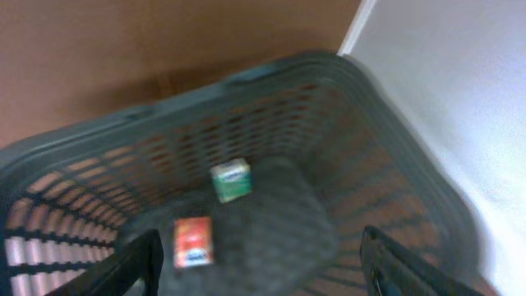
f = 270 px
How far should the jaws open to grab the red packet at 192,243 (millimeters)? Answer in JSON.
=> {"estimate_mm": 58}
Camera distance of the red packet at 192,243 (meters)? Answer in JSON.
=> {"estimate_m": 0.425}
